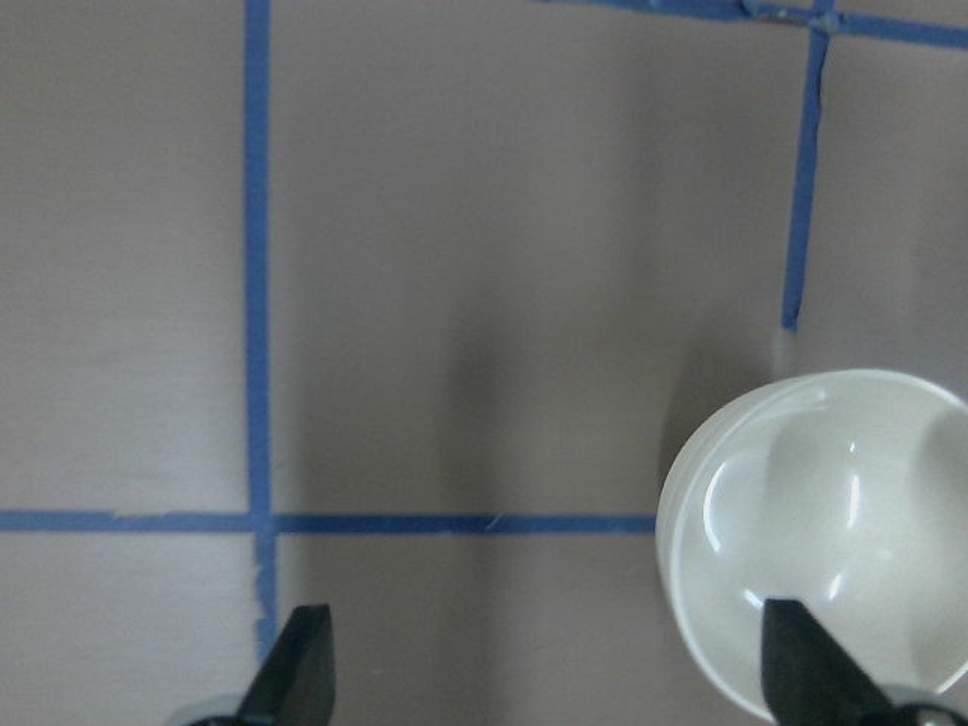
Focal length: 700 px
Fingertips: closer than 48cm to the bowl at pixel (819, 492)? (yes/no)

Yes.

